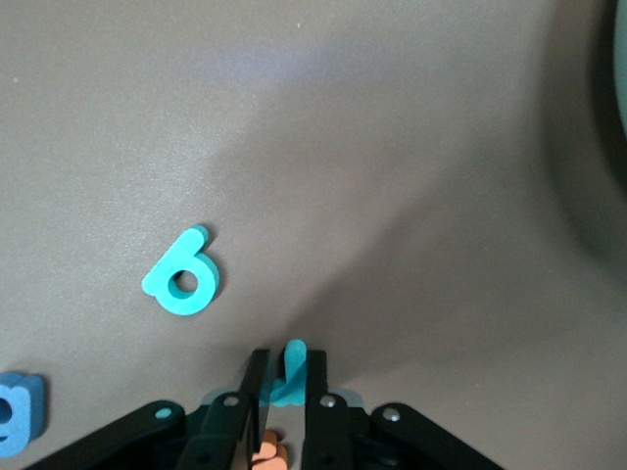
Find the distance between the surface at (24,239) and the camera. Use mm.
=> 147mm.
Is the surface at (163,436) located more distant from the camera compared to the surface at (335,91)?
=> No.
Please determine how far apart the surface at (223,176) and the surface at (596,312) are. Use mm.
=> 163mm.
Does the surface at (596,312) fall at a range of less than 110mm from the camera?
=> No.
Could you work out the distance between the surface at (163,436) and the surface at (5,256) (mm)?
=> 103mm.
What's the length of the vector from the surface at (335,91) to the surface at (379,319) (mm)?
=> 91mm.
